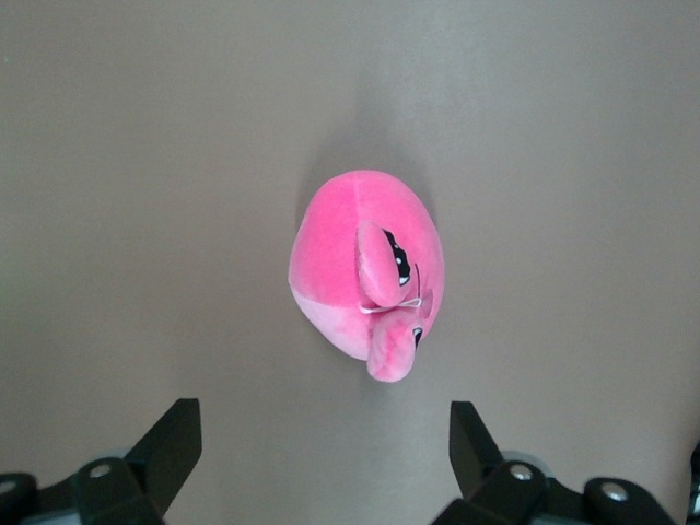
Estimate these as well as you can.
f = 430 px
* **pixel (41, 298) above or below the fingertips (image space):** above
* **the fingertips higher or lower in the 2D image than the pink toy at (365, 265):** lower
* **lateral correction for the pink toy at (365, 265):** right
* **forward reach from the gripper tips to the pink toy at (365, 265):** 154 mm
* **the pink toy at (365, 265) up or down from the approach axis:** up
